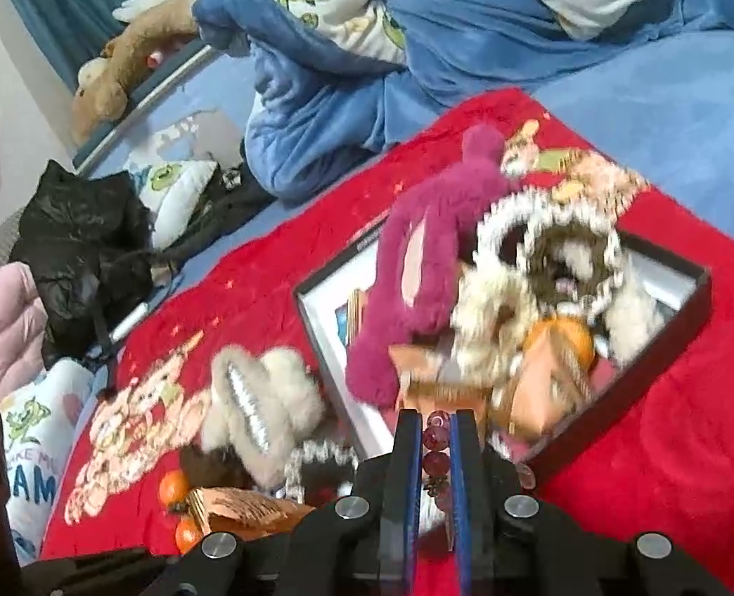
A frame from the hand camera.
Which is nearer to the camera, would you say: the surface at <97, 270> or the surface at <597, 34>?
the surface at <597, 34>
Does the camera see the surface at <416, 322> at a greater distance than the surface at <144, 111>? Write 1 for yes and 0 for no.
0
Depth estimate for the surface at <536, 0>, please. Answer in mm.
~632 mm
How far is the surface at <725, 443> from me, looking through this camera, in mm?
~141 mm
